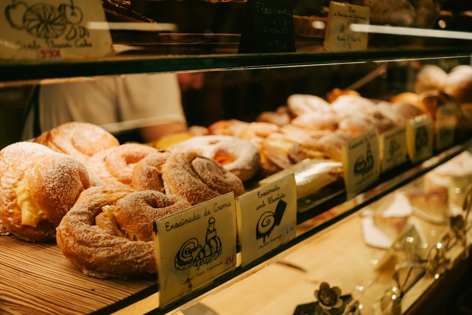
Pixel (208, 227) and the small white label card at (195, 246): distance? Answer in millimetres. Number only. 20
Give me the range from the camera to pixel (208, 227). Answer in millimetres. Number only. 501
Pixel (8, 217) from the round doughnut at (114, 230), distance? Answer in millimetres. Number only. 114
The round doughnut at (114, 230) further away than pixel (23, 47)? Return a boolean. True
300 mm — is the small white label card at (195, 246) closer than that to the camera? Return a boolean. False
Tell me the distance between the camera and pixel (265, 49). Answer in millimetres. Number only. 540
